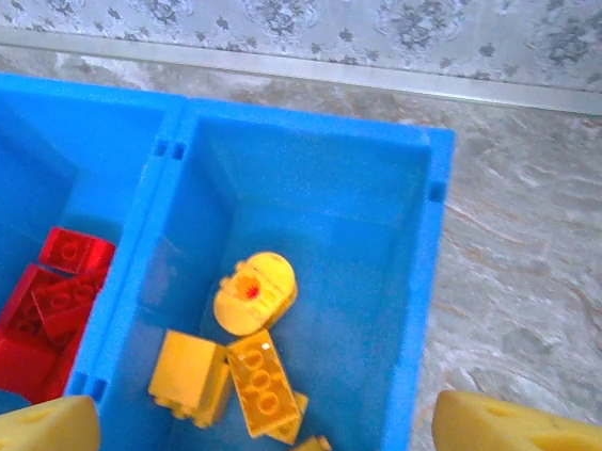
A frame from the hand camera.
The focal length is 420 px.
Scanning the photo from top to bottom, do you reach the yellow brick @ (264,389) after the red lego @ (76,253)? yes
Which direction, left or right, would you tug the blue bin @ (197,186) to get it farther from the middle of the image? left
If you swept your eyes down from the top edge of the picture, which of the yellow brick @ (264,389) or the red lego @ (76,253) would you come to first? the red lego
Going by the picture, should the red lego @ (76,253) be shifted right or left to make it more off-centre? left
